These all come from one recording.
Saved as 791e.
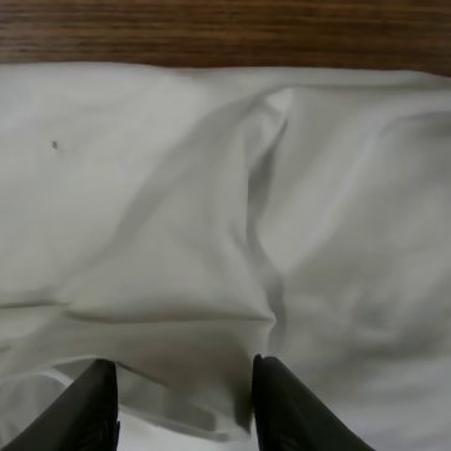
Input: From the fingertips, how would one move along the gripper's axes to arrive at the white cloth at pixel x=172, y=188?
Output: Left by 1 centimetre, up by 3 centimetres and forward by 5 centimetres.
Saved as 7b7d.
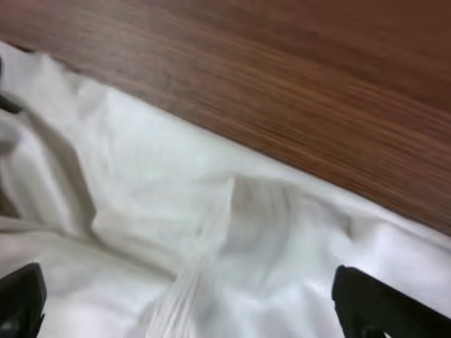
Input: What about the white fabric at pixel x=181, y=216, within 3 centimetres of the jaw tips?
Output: No.
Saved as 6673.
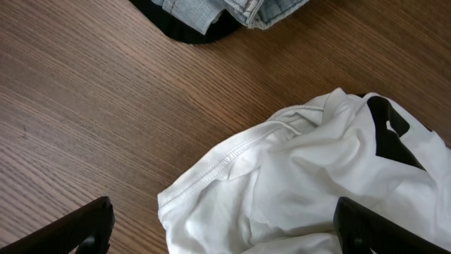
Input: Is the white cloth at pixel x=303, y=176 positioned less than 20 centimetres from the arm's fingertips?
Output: Yes.
